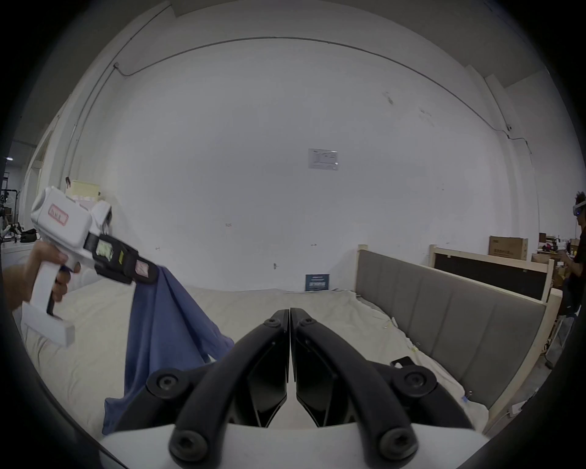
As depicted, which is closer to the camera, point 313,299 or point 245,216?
point 313,299

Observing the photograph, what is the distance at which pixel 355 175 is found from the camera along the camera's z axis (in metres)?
1.22

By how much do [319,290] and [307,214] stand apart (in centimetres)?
56.0

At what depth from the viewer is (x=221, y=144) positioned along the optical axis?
1.14 meters

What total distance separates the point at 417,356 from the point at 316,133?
1.45 m

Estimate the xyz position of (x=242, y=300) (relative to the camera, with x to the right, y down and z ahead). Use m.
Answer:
(-0.307, 0.395, 0.970)

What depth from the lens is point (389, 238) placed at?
49.56 inches

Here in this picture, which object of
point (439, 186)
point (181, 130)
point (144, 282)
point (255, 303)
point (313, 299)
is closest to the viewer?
point (144, 282)

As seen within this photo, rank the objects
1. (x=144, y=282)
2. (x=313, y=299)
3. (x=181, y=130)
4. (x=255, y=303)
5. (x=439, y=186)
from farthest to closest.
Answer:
(x=439, y=186) → (x=181, y=130) → (x=313, y=299) → (x=255, y=303) → (x=144, y=282)

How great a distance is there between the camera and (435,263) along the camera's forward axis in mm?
1265

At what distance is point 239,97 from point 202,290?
1.56 meters

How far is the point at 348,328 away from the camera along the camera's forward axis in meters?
0.66

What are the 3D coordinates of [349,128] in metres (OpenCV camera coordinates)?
(0.461, -0.871, 1.195)

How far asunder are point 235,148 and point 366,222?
1136mm

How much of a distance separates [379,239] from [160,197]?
1.78 metres

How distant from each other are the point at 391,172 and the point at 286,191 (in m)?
0.89

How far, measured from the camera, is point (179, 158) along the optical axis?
1114 millimetres

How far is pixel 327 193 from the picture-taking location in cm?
120.8

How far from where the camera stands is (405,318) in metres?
0.56

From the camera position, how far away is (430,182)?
49.92 inches

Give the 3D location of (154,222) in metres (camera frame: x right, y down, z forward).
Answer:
(-1.133, -0.100, 1.121)

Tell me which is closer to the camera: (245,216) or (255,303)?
(255,303)

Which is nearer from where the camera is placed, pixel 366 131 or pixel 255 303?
pixel 255 303
